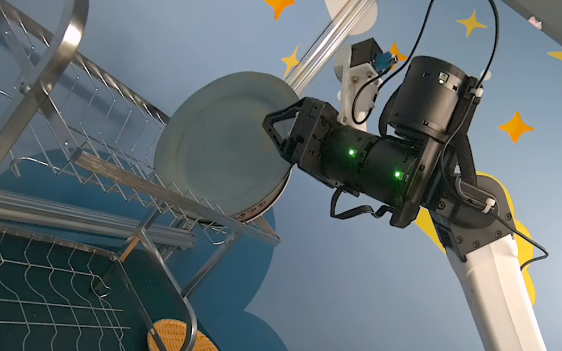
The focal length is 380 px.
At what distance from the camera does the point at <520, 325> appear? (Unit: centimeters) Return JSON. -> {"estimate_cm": 34.3}
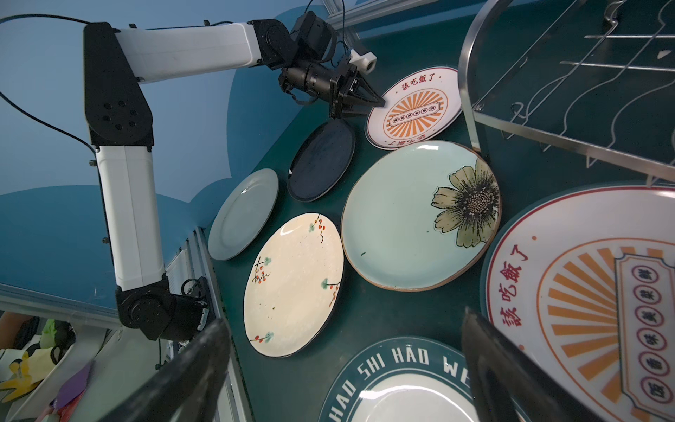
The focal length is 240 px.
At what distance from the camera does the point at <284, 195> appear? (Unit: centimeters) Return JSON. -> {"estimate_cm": 53.1}
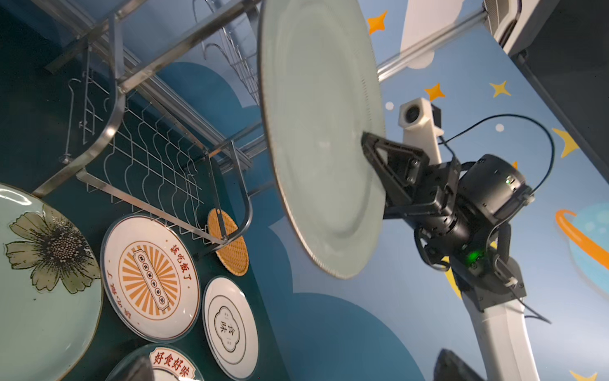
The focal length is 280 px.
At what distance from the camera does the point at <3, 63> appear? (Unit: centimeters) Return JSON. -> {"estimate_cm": 35.3}
